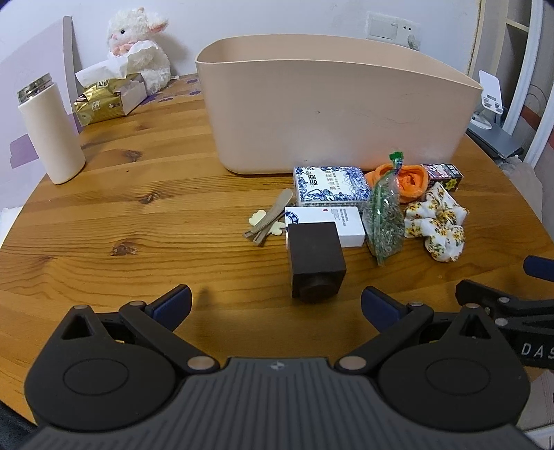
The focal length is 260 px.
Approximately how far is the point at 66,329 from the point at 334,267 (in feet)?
0.45

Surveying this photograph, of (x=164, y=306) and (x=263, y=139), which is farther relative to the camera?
(x=263, y=139)

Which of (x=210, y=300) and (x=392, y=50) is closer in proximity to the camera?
(x=210, y=300)

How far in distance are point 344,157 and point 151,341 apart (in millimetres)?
214

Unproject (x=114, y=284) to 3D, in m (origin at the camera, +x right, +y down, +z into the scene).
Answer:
(-0.130, 0.046, 0.173)

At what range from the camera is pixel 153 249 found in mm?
196

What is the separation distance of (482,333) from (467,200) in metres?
0.23

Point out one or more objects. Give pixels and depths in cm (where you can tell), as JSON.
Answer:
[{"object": "gold tissue pack", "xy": [107, 97], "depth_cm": 37.0}, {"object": "orange cloth", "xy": [410, 180], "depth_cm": 23.1}, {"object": "blue patterned box", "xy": [331, 185], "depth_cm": 20.9}, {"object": "dark cartoon box", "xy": [443, 175], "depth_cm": 22.3}, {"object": "white box", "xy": [341, 225]}, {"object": "beige bin", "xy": [339, 114], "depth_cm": 19.2}]

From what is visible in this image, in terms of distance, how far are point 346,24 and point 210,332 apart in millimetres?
710

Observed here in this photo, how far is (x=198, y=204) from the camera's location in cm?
23.1

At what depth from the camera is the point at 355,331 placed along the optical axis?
15.1 centimetres

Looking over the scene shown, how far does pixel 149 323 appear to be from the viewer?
0.255ft

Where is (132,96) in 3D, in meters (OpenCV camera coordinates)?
(-0.285, -0.255, 0.403)

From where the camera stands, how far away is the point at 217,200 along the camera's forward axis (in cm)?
23.2

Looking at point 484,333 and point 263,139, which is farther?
point 263,139

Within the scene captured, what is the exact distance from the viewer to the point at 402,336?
7.0cm

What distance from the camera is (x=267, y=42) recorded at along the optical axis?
0.29 metres

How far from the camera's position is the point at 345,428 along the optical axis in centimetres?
3.8
